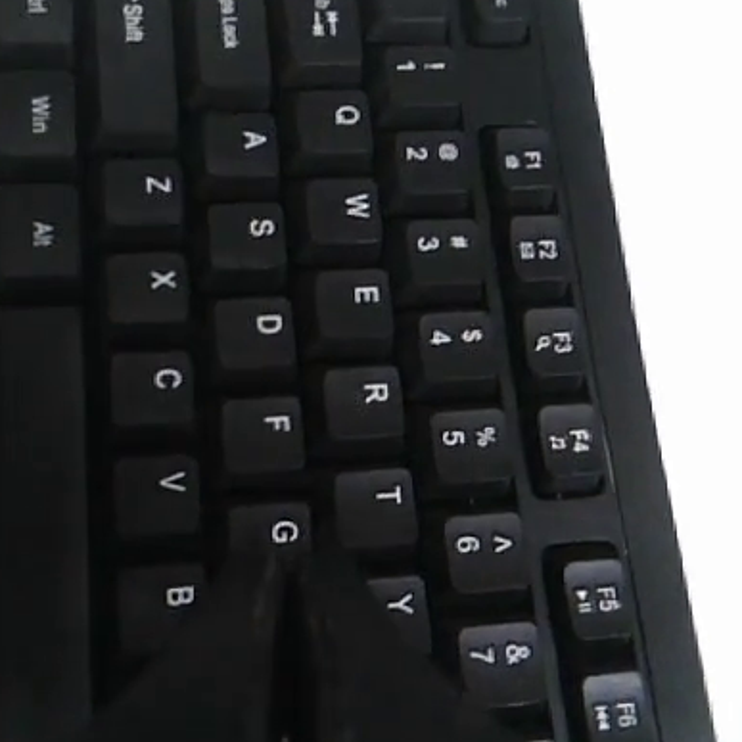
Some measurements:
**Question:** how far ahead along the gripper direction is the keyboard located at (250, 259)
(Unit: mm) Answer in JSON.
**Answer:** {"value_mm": 72}

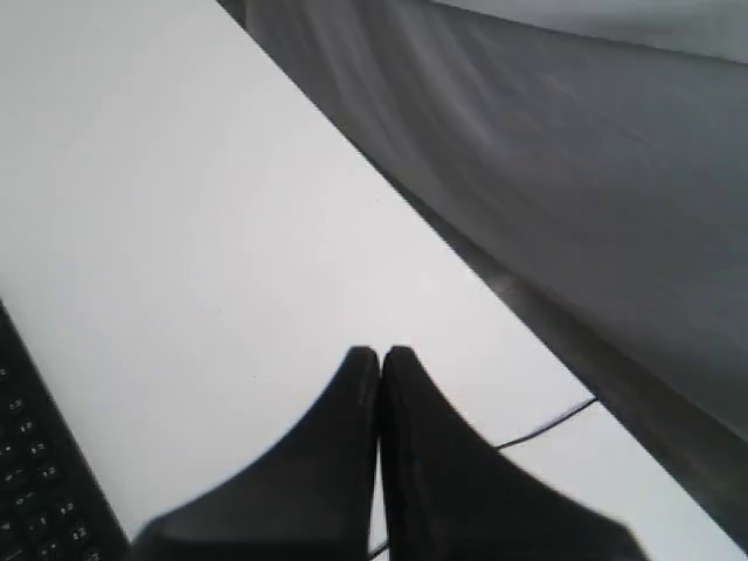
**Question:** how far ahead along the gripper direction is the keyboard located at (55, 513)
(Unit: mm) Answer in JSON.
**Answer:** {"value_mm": 199}

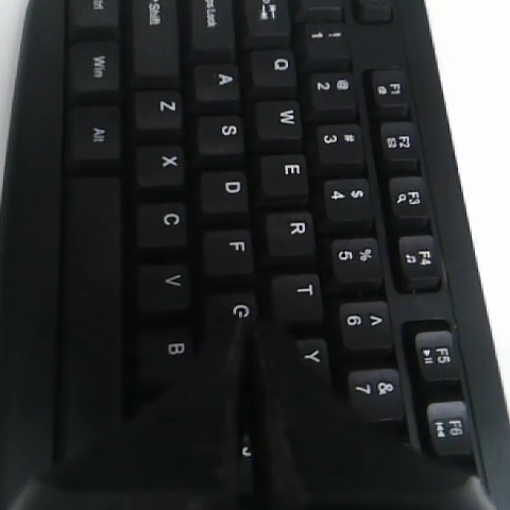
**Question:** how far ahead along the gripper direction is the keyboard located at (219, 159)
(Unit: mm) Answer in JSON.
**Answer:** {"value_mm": 59}

